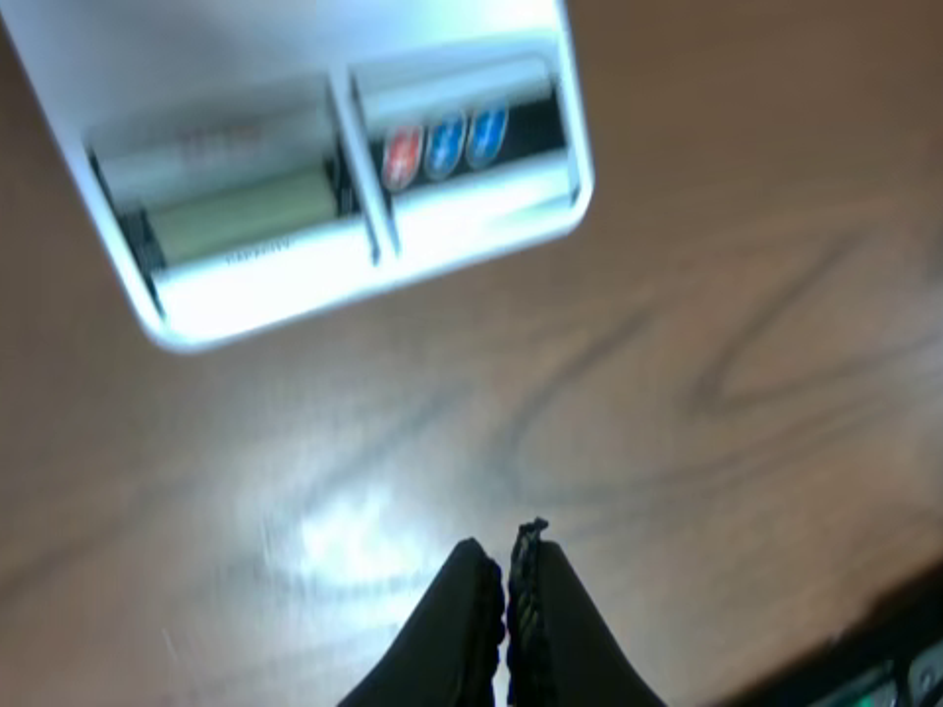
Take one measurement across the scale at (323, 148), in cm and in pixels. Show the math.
Physical size ~ 15.5 cm
Opposite edges: (73, 175), (592, 175)
Size in the image = 592 - 73 = 519 px
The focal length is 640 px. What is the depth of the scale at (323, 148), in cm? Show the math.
Distance = focal length * physical size / size in the image = 640 * 15.5 / 519 = 19.1 cm
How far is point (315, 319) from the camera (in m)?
0.216
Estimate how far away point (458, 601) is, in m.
0.075
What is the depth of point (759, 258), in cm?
26.9
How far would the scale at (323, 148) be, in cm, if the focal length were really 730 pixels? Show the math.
Distance = focal length * physical size / size in the image = 730 * 15.5 / 519 = 21.8 cm
